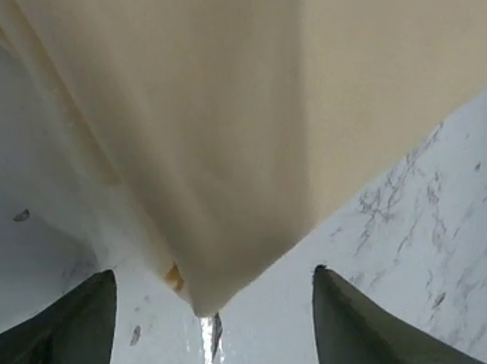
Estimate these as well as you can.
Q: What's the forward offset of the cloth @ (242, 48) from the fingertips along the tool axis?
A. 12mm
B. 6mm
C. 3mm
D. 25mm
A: D
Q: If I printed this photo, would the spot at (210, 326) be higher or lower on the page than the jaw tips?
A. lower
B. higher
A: A
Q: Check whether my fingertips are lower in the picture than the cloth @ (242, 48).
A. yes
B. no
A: A
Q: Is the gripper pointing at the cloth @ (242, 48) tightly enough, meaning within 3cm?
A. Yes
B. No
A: B
